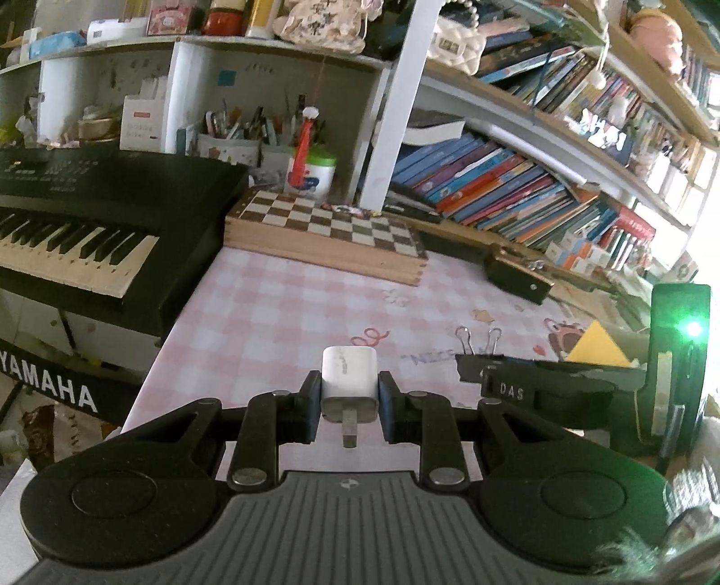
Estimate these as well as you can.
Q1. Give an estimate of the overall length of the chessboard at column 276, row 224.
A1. 0.289 m

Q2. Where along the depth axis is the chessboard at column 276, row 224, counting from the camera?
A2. 0.445 m

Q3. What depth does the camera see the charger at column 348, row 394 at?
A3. 0.127 m

